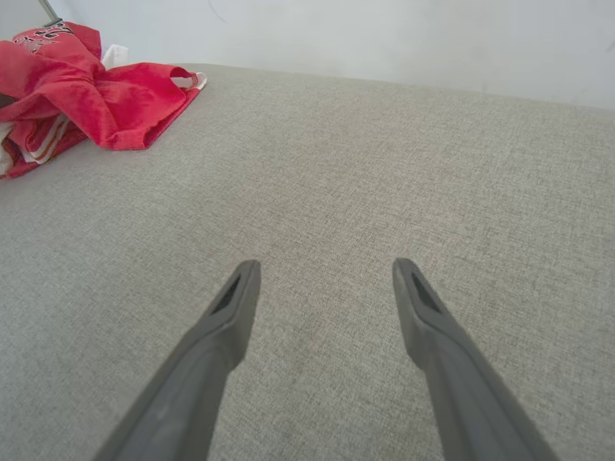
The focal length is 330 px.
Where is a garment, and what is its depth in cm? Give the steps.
Location: (117, 105)
Opposite edges: (43, 28), (69, 147)
Apparent size = sqrt((69 - 43)**2 + (147 - 28)**2) = 122 px
Real size ~ 11.2 cm
Distance = focal length * real size / apparent size = 330 * 11.2 / 122 = 30.3 cm
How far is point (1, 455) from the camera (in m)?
0.139
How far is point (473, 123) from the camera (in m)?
0.234
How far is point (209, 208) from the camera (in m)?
0.205
